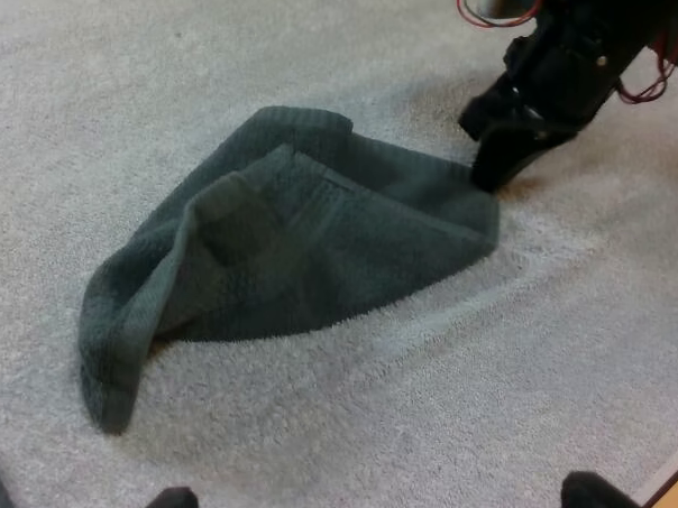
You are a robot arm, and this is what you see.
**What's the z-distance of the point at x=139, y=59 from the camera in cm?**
51.8 centimeters

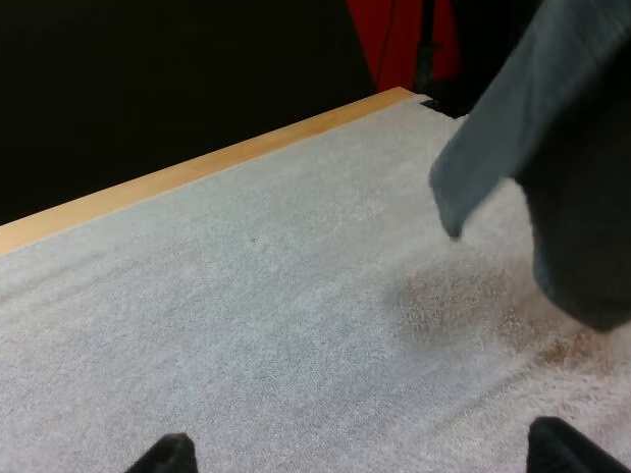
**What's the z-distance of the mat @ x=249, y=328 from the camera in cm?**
50.2 centimeters

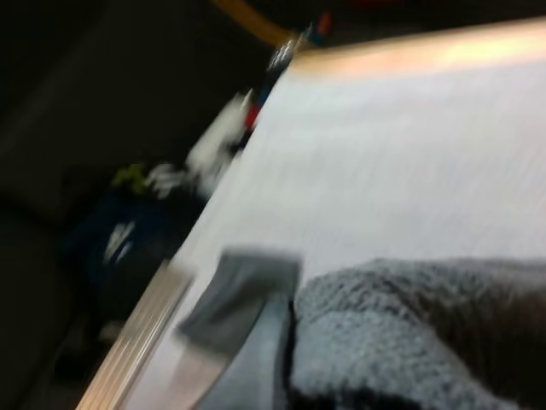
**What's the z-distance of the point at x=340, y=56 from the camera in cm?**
90.0 centimeters

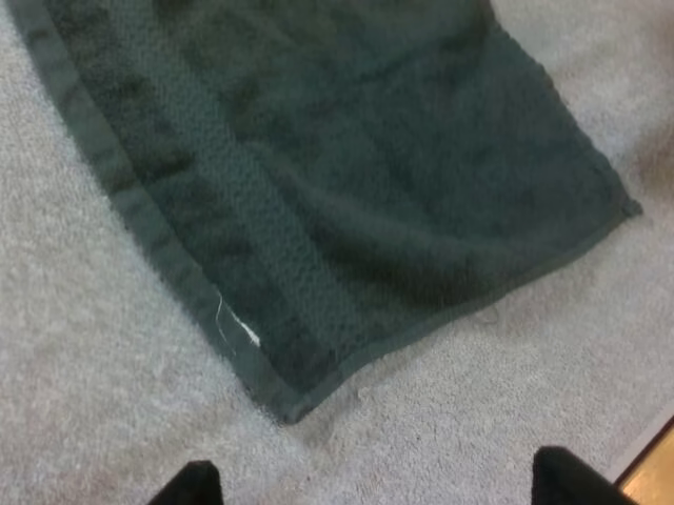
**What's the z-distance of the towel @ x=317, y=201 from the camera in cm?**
30.6 centimeters

